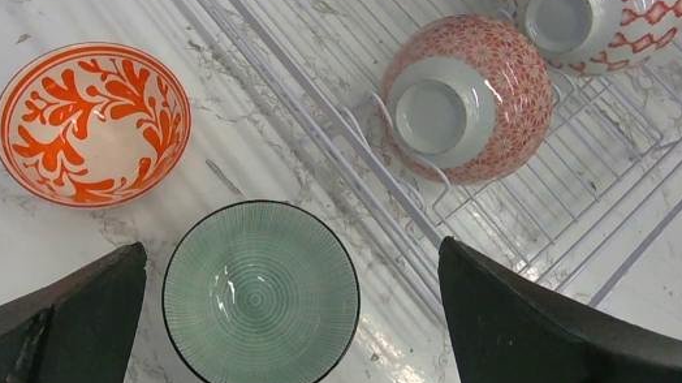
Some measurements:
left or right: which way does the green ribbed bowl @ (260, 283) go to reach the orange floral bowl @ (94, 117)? Left
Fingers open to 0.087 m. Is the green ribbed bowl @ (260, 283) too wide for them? Yes
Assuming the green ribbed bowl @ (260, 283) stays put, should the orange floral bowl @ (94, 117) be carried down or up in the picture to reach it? Down
